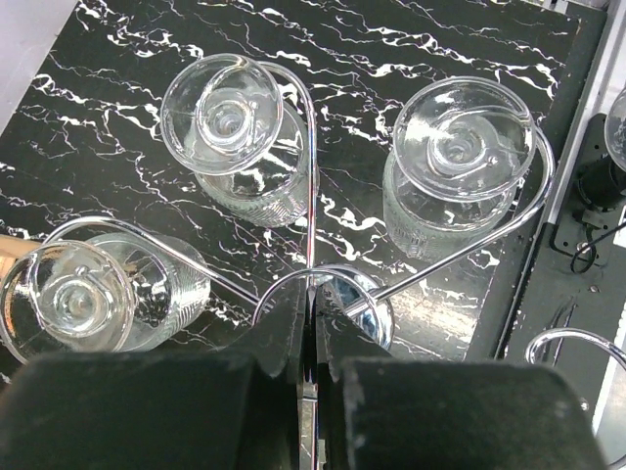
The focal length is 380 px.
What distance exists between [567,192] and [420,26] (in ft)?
1.011

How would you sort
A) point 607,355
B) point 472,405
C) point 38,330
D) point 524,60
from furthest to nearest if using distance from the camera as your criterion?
point 524,60, point 607,355, point 38,330, point 472,405

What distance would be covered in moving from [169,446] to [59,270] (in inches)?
6.08

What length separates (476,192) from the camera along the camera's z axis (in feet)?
0.518

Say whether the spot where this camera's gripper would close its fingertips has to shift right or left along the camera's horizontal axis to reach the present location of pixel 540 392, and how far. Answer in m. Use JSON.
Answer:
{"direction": "right", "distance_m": 0.021}

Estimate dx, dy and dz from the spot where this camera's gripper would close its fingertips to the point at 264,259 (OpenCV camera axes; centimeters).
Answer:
(-6.3, 0.9, 35.0)

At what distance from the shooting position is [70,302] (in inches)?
6.17

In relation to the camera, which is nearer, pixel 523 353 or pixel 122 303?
pixel 122 303

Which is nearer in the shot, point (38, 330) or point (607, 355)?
point (38, 330)

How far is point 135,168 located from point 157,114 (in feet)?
0.279

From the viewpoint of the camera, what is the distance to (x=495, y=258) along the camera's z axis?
1.610 ft

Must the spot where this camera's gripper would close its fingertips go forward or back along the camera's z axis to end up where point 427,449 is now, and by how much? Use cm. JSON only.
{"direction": "back", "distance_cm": 11.5}

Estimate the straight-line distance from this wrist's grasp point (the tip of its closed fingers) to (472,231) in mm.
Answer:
86

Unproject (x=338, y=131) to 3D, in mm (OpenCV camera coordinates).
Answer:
(34, -147, 525)

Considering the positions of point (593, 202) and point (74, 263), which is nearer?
point (74, 263)

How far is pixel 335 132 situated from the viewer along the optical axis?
1.721 ft

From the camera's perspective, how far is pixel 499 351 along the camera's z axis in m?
0.476

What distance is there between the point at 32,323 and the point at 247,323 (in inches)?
4.62

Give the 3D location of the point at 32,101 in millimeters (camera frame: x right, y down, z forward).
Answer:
(-409, -199, 547)

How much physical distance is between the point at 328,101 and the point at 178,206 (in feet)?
0.826

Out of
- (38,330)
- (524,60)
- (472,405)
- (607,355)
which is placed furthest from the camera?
(524,60)

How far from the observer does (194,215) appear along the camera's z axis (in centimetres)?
51.2

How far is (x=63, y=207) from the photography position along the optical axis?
52.0 cm

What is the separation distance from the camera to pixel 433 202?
167mm

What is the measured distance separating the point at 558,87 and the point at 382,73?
245mm

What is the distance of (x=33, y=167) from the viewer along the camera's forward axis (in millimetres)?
530

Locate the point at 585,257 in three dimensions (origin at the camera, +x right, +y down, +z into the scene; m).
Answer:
(0.345, 0.023, 0.480)
